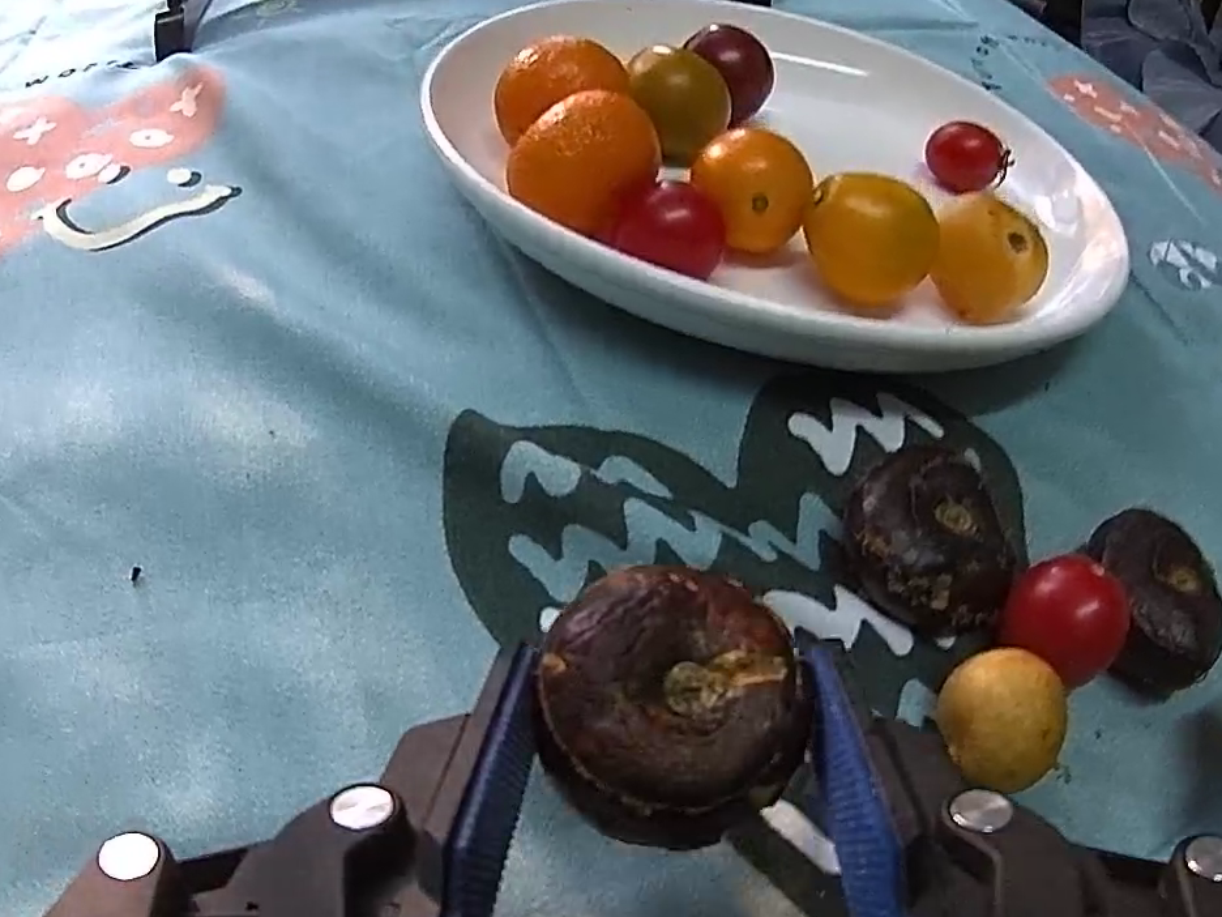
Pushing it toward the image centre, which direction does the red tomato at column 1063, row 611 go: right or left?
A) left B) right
A

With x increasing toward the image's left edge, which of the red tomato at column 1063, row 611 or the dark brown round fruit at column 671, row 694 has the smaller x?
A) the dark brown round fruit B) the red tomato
B

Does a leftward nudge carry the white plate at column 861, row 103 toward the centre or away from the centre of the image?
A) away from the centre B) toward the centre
B

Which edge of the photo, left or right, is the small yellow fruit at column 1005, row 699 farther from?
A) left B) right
A

